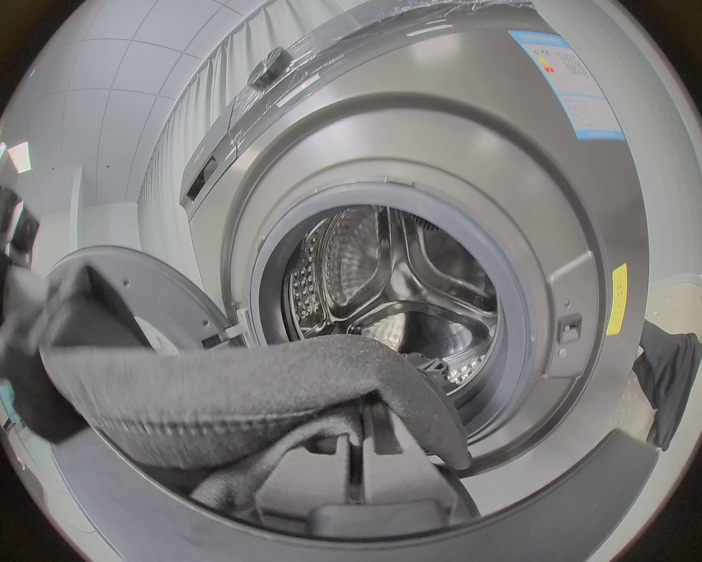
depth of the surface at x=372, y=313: 49.1cm
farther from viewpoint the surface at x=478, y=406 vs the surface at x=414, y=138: the surface at x=478, y=406
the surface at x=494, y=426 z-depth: 13.1cm
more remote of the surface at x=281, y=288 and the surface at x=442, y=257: the surface at x=442, y=257
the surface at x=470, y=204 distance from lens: 11.4cm
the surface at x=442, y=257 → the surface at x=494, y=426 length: 33.3cm
